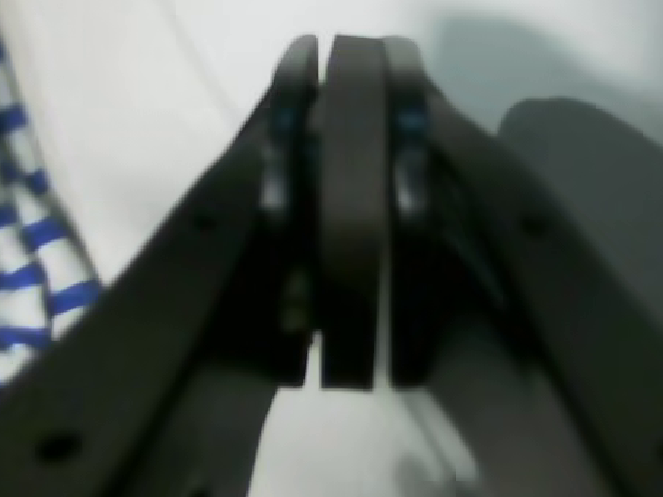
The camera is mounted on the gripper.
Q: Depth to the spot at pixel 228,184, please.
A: About 90 millimeters.
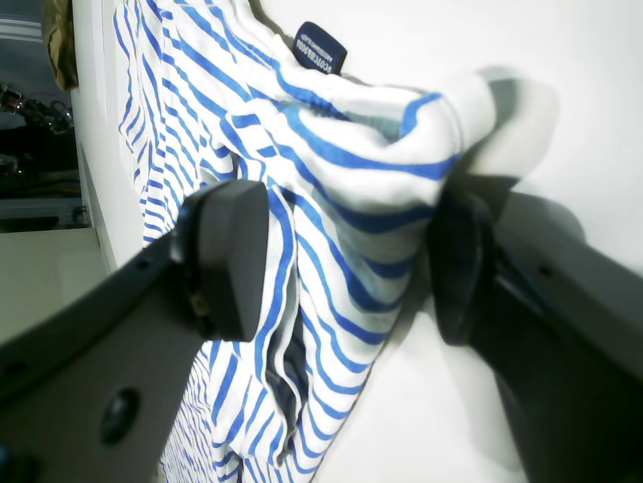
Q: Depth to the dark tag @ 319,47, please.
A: About 124 millimeters.
